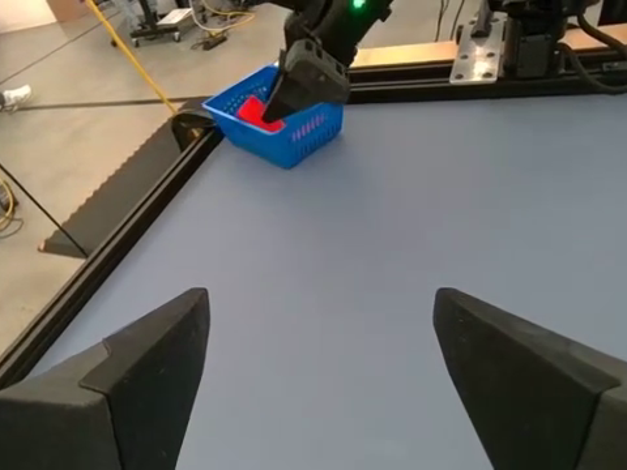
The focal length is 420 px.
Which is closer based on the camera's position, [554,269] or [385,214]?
[554,269]

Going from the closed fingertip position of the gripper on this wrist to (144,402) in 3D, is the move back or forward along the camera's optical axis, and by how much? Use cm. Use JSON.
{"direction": "back", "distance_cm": 4.2}

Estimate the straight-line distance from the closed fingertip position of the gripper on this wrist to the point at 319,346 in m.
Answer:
0.201

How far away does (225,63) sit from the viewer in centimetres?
322.5

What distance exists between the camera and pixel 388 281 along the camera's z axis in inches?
13.11

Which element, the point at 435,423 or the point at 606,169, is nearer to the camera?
the point at 435,423

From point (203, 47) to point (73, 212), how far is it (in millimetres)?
2123

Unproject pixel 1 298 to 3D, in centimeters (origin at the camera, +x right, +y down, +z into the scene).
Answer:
(-135.9, 27.6, 173.6)

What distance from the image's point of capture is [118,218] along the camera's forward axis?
1.989 metres

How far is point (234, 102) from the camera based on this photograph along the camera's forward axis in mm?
561

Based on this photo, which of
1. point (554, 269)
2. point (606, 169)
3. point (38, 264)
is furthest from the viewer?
point (38, 264)

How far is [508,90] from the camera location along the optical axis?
18.86 inches

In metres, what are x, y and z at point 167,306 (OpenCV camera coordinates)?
(-0.033, 0.016, 0.092)

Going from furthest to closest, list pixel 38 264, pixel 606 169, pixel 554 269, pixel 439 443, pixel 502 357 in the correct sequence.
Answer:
pixel 38 264
pixel 606 169
pixel 554 269
pixel 439 443
pixel 502 357

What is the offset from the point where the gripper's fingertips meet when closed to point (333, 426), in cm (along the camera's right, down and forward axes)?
(1.0, 9.7, 14.9)

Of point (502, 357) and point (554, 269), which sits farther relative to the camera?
point (554, 269)

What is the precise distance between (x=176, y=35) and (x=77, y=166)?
205.9 centimetres

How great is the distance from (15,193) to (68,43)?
3230 millimetres

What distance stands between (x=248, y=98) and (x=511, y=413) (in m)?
0.498

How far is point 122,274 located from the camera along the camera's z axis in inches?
15.86

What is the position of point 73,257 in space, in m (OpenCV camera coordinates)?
(-1.088, 0.103, 1.838)

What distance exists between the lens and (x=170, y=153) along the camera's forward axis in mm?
2355

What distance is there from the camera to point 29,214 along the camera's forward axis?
221.3 cm

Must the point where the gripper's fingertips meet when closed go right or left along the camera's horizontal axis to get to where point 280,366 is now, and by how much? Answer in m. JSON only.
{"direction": "left", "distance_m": 0.026}

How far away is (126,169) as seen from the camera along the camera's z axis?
2340 millimetres

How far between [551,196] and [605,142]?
89 mm

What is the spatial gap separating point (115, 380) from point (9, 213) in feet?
8.948
